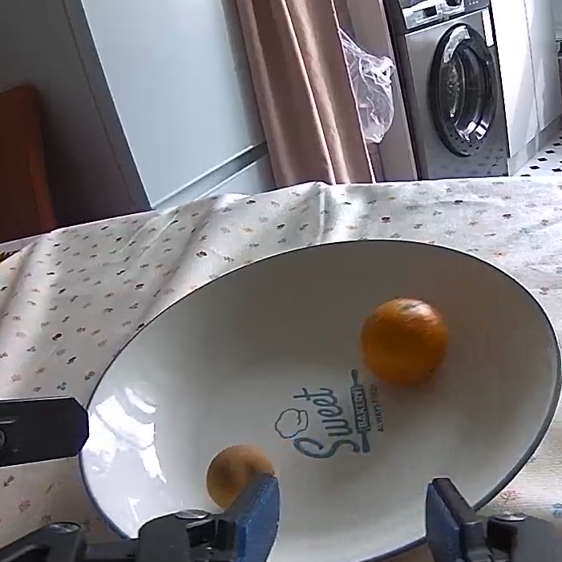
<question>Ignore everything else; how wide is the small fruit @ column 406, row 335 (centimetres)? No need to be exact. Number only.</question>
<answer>4</answer>
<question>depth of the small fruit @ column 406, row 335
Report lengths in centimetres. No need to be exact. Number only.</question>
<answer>26</answer>
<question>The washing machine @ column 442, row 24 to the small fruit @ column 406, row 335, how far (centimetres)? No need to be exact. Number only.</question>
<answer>166</answer>
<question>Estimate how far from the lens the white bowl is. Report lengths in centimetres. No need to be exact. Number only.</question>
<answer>31</answer>
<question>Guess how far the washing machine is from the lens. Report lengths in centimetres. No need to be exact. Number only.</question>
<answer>159</answer>
